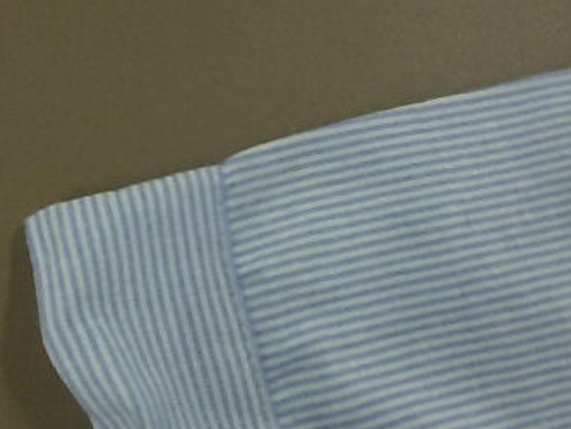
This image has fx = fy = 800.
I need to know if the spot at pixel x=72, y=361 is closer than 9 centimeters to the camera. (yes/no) No.
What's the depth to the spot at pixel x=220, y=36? I'd say 18.6 centimeters.
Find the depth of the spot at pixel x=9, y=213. Around 16.9 centimeters.
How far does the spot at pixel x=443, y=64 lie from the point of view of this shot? 20.0 centimeters, roughly.
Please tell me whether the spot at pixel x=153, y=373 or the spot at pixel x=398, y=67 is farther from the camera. The spot at pixel x=398, y=67.
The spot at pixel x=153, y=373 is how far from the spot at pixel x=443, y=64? I'd say 10.3 centimeters.
